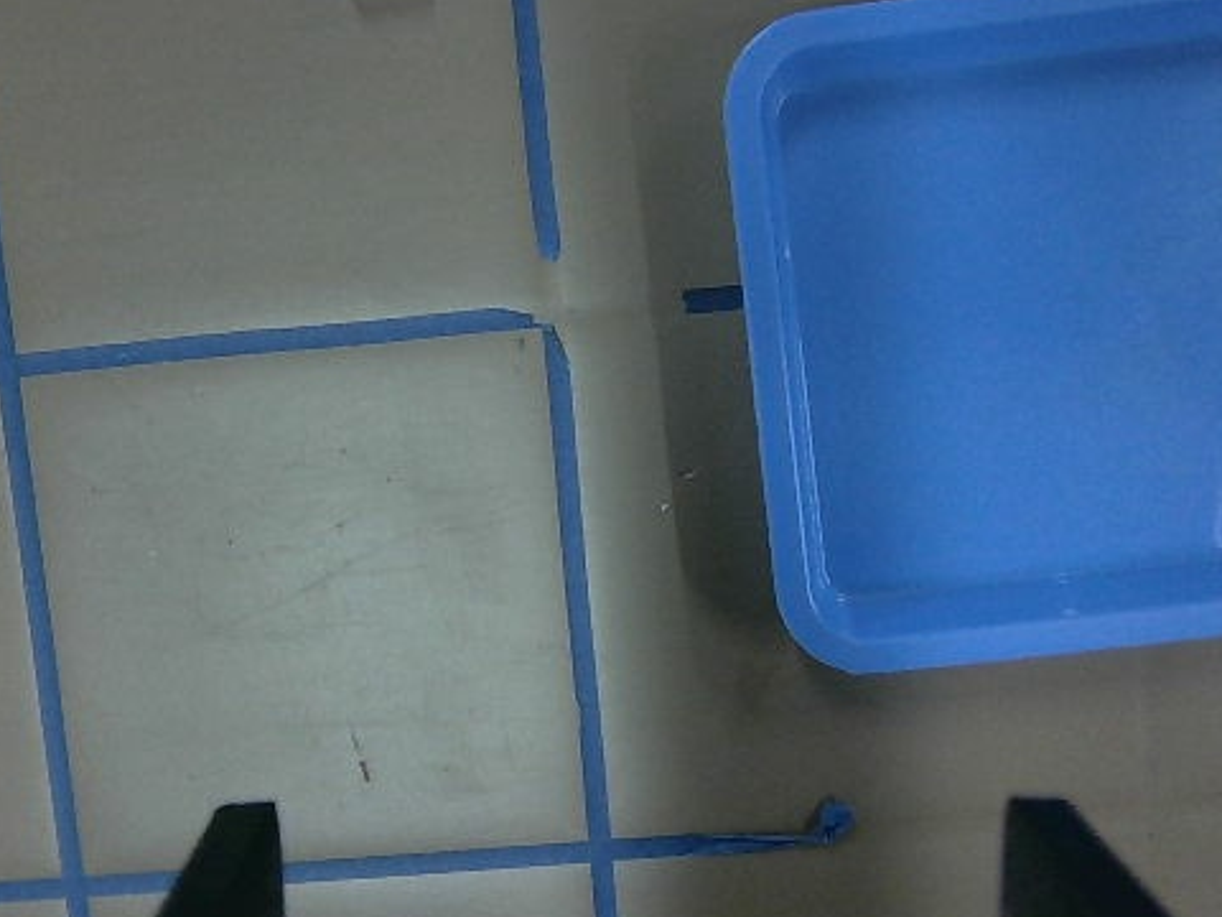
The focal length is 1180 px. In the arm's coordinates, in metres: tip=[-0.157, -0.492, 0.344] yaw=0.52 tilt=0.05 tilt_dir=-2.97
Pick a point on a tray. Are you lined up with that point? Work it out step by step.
Tray: at (1050, 217)
Spot straight below the gripper: (622, 447)
Gap right in the picture ~ 0.180 m
Gap up in the picture ~ 0.096 m
Picture right, in the arm's axes = (cos(yaw), sin(yaw)) = (cos(0.52), sin(0.52)) = (0.868, 0.497)
Picture up, in the arm's axes = (-sin(yaw), cos(yaw)) = (-0.497, 0.868)
Move = gap right * picture right + gap up * picture up = 0.180 * (0.868, 0.497) + 0.096 * (-0.497, 0.868) = (0.109, 0.173) m
Target = tip + move = (-0.157, -0.492) + (0.109, 0.173) = (-0.048, -0.319) m
Length of the move = sqrt(0.109**2 + 0.173**2) = 0.204 m
Lined up (within 0.02 m)? 0.204 >= 0.02, so no
